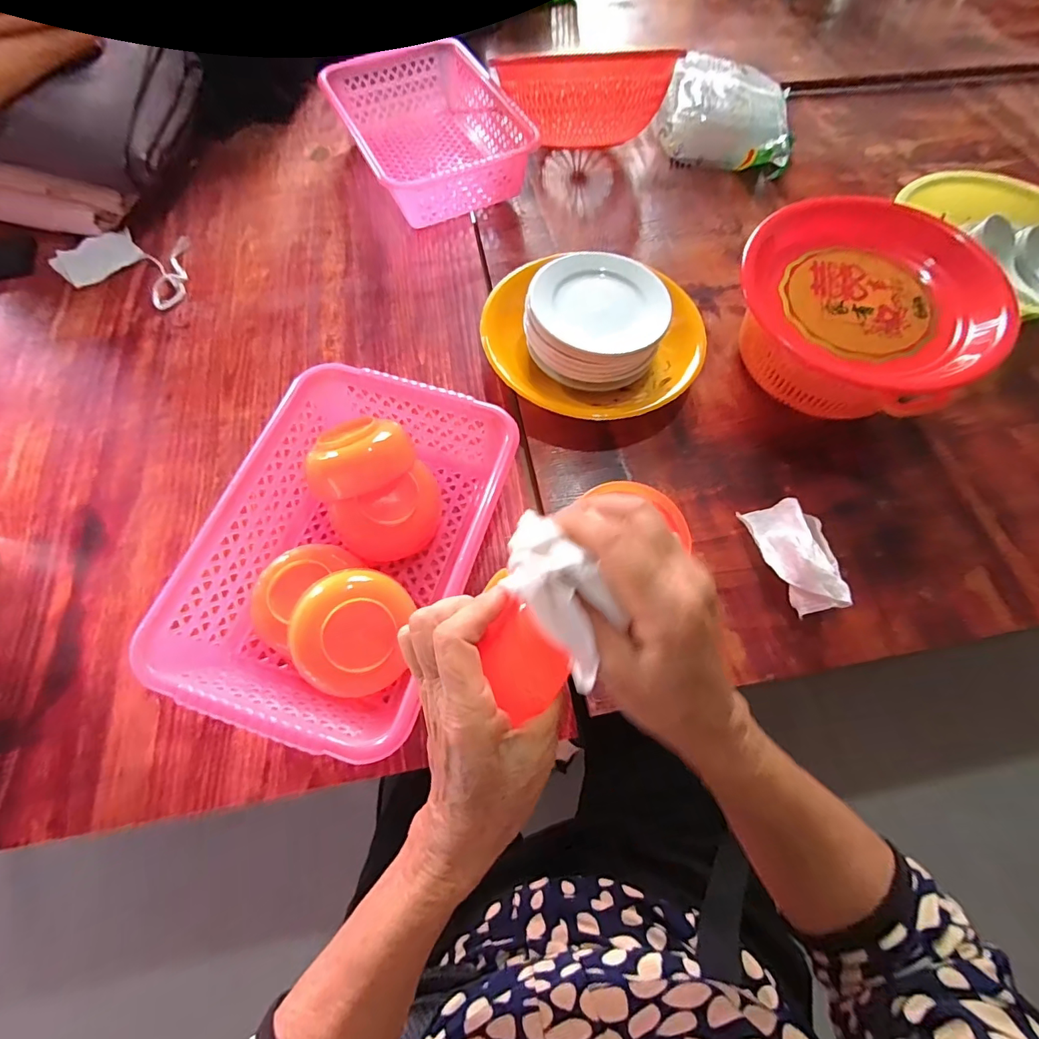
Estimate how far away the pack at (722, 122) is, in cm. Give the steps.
Edge pixels: (653, 123), (792, 145)
True size ≈ 21.2 cm
Size in the image = √((792 - 653)² + (145 - 123)²) = 141 px
Focal length ≈ 480 px
Depth = focal length × true size / size in the image = 480 × 21.2 / 141 = 72.2 cm
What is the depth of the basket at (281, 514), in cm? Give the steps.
Edge pixels: (398, 376), (260, 737)
True size ≈ 33.9 cm
Size in the image = √((398 - 260)² + (737 - 376)²) = 386 px
Depth = focal length × true size / size in the image = 480 × 33.9 / 386 = 42.2 cm
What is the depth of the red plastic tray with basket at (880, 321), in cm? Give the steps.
Edge pixels: (742, 319), (1021, 319)
True size ≈ 30.2 cm
Size in the image = 1021 - 742 = 279 px
Depth = focal length × true size / size in the image = 480 × 30.2 / 279 = 52.0 cm
